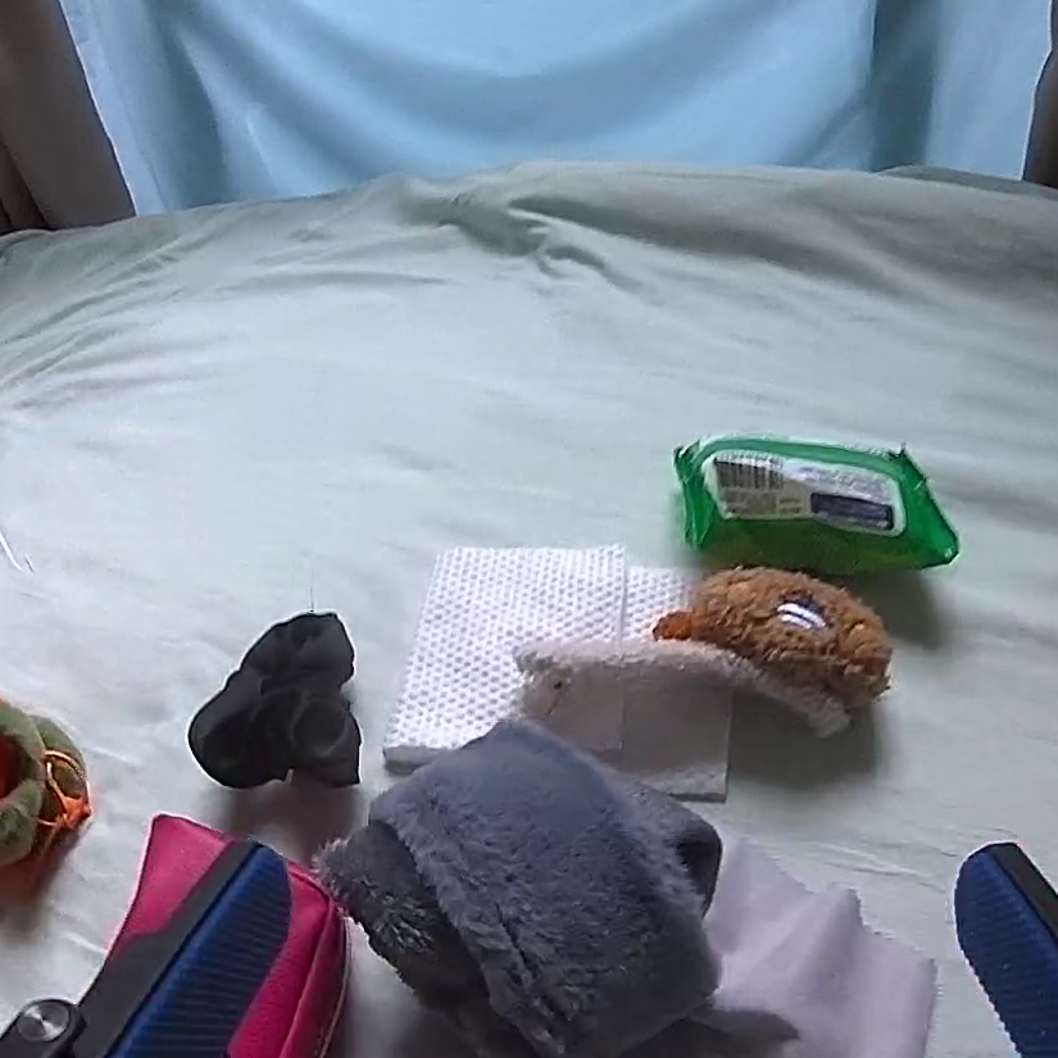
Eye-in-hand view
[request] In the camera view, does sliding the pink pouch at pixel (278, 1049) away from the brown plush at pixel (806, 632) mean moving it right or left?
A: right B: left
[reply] B
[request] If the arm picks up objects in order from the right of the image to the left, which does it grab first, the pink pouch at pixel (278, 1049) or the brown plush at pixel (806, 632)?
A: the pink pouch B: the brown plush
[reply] B
